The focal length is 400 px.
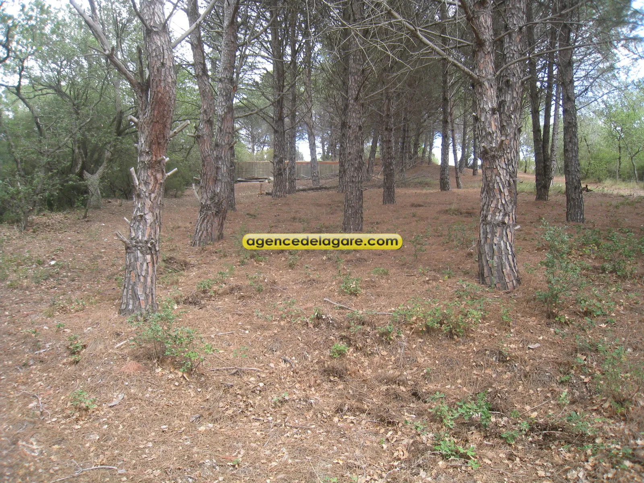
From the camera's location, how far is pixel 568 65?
850 centimetres

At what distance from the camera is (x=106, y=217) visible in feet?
38.1

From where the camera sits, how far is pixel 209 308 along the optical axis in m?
5.38

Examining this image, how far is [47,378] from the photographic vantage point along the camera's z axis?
378cm

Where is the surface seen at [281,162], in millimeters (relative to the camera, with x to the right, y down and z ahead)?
(-1547, -3009, 15125)

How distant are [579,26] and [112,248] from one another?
1001cm

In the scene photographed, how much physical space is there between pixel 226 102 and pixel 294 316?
555 cm

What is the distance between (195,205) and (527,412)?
14.2 m

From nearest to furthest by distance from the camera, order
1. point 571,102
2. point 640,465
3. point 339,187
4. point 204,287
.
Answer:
point 640,465, point 204,287, point 571,102, point 339,187

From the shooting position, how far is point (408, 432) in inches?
130

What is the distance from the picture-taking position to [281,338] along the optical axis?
4.66m

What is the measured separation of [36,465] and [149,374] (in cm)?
115

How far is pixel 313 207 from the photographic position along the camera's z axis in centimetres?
1261

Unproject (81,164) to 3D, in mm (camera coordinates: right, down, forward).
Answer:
(-7590, -2441, 12461)

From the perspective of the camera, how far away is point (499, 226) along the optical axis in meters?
5.23

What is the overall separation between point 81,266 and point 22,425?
4257 millimetres

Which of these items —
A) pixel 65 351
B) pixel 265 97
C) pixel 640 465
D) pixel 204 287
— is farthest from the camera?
pixel 265 97

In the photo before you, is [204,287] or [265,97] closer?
[204,287]

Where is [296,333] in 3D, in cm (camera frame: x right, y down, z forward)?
(-30, 110, 472)

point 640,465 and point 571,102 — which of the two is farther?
point 571,102

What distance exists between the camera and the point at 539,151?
38.7 ft

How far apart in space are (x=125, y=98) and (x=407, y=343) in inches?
537

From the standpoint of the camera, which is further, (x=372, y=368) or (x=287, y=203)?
(x=287, y=203)
